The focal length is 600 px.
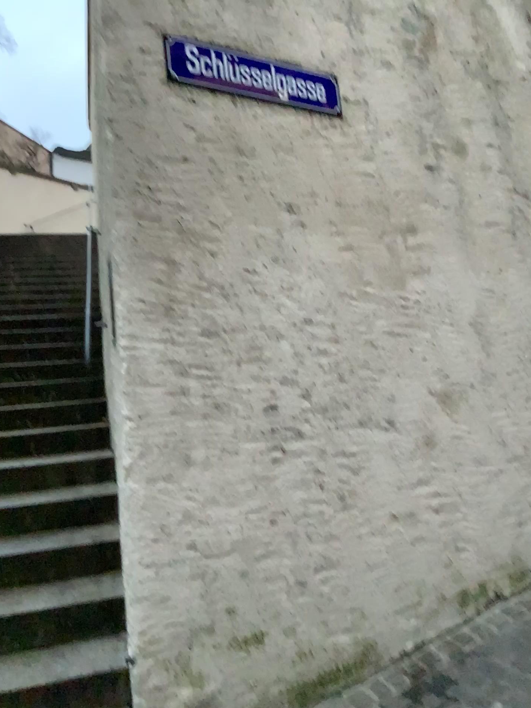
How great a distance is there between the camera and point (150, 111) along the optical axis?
7.71 feet

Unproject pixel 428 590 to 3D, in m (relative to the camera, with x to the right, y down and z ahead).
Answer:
(0.73, 1.06, 2.68)

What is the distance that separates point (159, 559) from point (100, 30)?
213cm

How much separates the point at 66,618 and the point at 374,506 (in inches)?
56.4

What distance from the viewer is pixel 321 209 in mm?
2748

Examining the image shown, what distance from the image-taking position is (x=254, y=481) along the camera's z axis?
234cm

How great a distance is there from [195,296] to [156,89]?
857 millimetres

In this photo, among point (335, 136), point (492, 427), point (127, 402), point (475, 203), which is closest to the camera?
point (127, 402)

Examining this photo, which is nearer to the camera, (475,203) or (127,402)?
(127,402)

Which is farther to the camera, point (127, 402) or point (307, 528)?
point (307, 528)

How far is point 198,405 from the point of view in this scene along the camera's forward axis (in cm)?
228

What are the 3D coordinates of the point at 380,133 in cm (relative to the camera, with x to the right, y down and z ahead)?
(59, -113, 304)

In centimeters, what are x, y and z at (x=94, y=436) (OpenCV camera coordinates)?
(-111, 53, 386)

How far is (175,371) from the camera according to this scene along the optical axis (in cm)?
225

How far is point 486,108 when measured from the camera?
3535 millimetres

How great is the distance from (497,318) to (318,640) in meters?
1.90

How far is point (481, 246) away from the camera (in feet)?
10.8

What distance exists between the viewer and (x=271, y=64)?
108 inches

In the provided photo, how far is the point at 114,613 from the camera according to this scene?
2685mm

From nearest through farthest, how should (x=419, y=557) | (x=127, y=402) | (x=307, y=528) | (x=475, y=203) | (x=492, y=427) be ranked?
(x=127, y=402), (x=307, y=528), (x=419, y=557), (x=492, y=427), (x=475, y=203)

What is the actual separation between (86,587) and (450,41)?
11.7ft

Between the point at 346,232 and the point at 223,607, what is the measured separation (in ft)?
5.60

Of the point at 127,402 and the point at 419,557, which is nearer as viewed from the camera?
the point at 127,402
